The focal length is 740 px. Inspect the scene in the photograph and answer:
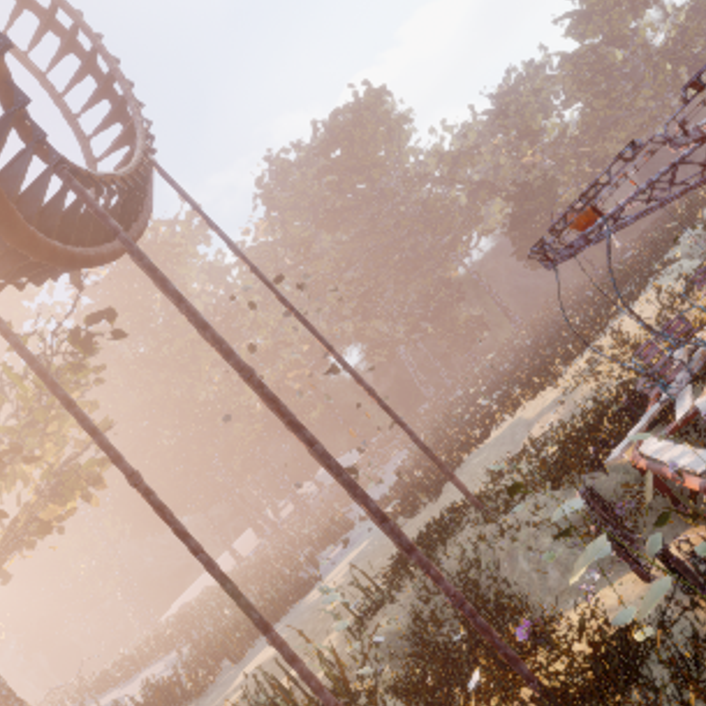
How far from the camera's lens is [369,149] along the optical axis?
2662 inches

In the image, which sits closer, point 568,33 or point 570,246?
point 570,246

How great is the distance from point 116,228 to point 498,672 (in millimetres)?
8853

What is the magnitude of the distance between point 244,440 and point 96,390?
47.0 ft

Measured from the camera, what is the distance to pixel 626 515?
12882 mm

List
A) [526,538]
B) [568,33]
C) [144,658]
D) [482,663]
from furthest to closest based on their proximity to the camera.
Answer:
[568,33] > [144,658] > [526,538] > [482,663]

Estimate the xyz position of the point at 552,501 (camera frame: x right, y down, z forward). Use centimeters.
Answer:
(377, 285, 1444)

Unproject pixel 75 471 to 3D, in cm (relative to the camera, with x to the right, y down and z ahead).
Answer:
(-930, 394, 2408)

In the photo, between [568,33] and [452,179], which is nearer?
[452,179]

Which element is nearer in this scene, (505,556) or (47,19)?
(505,556)

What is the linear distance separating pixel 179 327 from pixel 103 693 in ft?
133

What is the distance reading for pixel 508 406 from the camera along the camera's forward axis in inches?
1141

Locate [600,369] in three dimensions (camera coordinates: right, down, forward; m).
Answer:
(7.19, 0.49, 22.21)

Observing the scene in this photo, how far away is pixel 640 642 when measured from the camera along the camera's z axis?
28.8 ft

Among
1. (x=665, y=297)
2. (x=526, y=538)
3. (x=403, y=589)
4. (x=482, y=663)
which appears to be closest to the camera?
(x=482, y=663)

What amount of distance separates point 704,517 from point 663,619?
1930mm

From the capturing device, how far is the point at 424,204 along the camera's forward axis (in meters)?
63.6

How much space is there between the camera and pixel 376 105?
66690 millimetres

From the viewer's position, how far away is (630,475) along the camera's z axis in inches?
515

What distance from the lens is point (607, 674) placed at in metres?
8.40

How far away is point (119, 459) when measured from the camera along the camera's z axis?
9820mm

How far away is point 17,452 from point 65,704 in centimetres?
3254

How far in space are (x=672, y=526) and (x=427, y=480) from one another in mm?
16583
